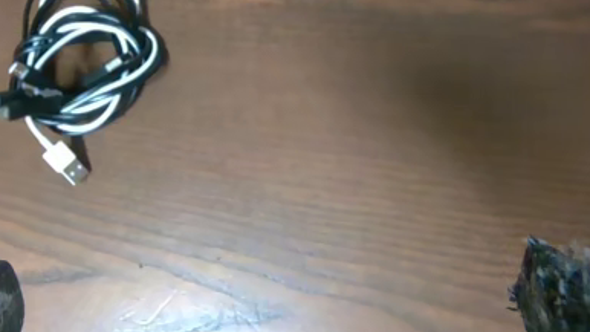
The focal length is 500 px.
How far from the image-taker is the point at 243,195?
0.29 m

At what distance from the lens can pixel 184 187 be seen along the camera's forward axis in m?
0.29

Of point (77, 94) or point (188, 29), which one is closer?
point (77, 94)

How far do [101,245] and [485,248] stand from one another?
21.5 centimetres

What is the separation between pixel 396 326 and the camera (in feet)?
0.90

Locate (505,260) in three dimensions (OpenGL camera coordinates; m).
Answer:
(0.109, -0.049, -0.273)

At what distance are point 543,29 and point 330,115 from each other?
128 mm

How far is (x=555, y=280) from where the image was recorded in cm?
9.0

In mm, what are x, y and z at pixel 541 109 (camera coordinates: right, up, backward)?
(134, 31, -280)

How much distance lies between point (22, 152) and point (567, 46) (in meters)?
0.33

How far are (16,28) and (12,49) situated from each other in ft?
0.05

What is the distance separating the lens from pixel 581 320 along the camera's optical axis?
0.272 ft

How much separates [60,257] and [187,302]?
83 mm

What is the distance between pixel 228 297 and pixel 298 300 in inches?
1.55

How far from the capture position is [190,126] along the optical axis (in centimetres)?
29.4

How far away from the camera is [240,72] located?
11.63 inches

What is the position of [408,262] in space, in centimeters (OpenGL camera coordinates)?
(6.0, -5.1, -27.7)

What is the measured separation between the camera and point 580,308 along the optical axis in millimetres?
83

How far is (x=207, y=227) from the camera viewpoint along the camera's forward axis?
0.29m
